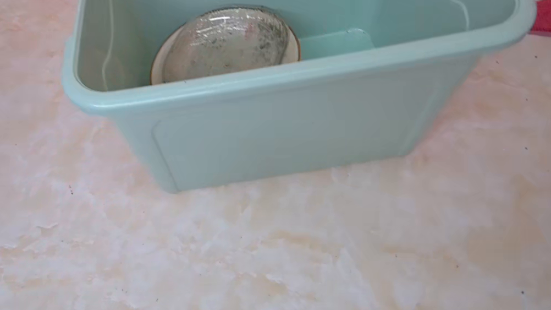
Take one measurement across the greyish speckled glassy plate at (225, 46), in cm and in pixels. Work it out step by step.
Physical span ≈ 16.5 cm
Edge pixels: (158, 52), (292, 30)
Apparent span = √((292 − 158)² + (52 − 30)²) = 136 px
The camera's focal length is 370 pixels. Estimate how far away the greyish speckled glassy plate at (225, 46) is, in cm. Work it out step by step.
Depth = focal length × physical span ÷ apparent span = 370 × 16.5 ÷ 136 = 44.9 cm
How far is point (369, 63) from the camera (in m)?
0.255
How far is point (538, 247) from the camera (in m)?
0.365
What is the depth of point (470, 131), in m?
0.434
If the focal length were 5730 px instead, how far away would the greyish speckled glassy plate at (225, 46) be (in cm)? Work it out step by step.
Depth = focal length × physical span ÷ apparent span = 5730 × 16.5 ÷ 136 = 695.2 cm
